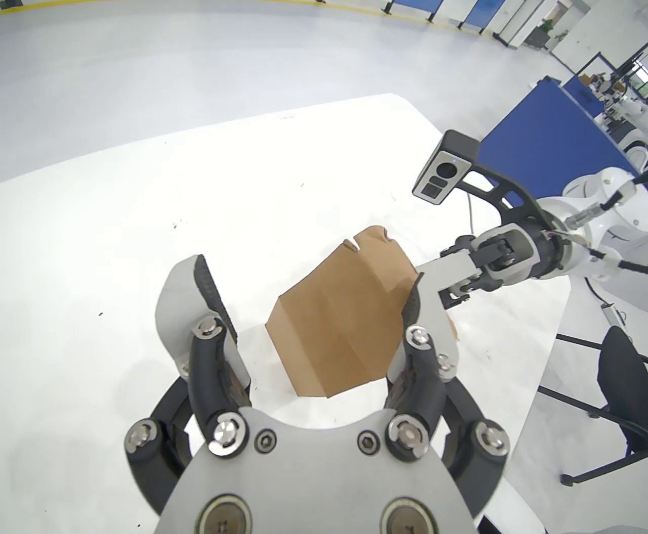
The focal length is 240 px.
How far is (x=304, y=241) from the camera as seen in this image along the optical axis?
309mm

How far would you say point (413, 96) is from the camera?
226.3cm

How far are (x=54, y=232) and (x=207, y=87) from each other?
1.604 meters

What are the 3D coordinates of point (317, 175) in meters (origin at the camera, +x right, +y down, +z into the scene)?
(0.004, -0.149, 0.366)

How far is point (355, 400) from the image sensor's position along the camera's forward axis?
248 millimetres

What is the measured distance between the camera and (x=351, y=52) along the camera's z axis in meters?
2.208

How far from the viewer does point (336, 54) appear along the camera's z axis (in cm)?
209.2

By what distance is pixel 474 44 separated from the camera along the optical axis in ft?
12.959

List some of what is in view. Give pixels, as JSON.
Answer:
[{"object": "black chair", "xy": [619, 364]}]

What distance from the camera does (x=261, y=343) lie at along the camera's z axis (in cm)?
24.2

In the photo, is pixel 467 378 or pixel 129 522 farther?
pixel 467 378

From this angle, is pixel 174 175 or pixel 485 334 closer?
pixel 174 175

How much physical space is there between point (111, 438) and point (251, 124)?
411 mm

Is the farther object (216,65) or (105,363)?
(216,65)

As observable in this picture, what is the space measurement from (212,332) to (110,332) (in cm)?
18.8

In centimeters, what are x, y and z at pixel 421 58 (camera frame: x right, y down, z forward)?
(129.8, -261.6, 278.7)

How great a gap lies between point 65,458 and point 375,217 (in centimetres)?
41.5

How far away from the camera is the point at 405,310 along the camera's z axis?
0.113 metres
